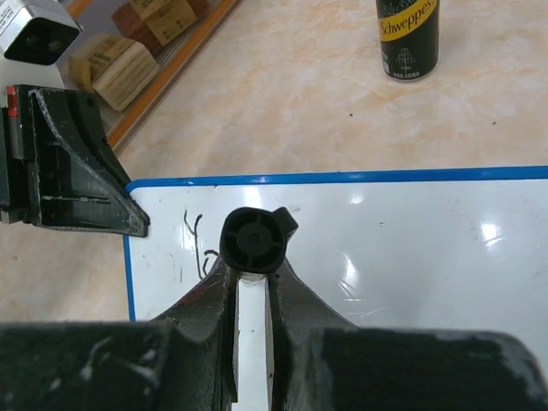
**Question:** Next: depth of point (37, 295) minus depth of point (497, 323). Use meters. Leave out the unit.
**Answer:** 0.278

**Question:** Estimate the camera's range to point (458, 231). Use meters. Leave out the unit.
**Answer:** 0.170

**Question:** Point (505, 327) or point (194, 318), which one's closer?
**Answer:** point (194, 318)

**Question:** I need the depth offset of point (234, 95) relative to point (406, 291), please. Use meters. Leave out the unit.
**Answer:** 0.315

